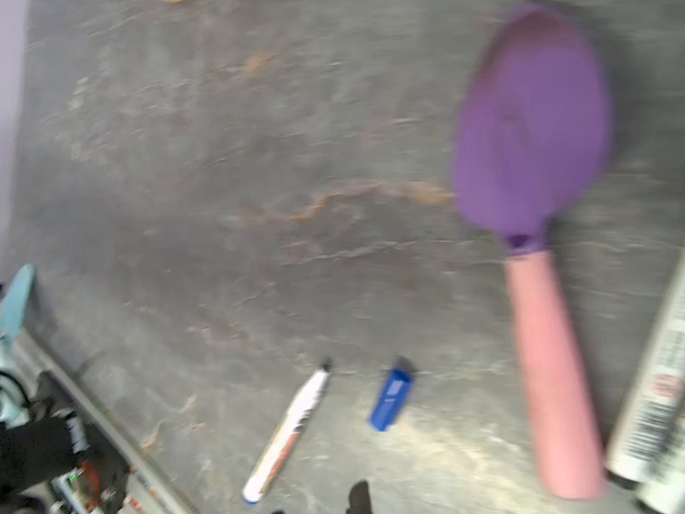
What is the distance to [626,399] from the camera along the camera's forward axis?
0.630 feet

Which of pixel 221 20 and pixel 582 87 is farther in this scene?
pixel 221 20

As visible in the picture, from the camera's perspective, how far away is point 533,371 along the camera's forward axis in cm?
18.8

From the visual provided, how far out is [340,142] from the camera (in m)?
0.274

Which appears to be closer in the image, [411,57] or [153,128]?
[411,57]

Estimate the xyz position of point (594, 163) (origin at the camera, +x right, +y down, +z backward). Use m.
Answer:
(0.096, -0.033, -0.174)

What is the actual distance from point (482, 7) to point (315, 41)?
10.5 centimetres

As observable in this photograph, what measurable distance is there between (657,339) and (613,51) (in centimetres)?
11.6

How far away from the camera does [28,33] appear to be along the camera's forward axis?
1.719 feet

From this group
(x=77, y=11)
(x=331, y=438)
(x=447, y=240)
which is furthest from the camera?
(x=77, y=11)

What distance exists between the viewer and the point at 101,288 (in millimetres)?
433

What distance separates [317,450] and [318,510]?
0.039 metres

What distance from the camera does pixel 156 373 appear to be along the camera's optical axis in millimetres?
381

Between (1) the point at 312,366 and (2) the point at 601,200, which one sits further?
(1) the point at 312,366

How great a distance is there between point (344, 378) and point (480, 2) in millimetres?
207

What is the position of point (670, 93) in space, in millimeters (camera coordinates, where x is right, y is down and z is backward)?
(132, -61, -188)

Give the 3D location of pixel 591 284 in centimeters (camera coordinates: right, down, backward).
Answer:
(11.2, 1.2, -20.0)

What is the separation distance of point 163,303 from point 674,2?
372 millimetres

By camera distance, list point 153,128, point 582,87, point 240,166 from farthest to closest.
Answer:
point 153,128 > point 240,166 > point 582,87

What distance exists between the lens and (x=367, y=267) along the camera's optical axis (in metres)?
0.262

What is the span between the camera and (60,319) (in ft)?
1.595

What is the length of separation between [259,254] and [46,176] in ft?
1.185

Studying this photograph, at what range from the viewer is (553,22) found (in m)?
0.200
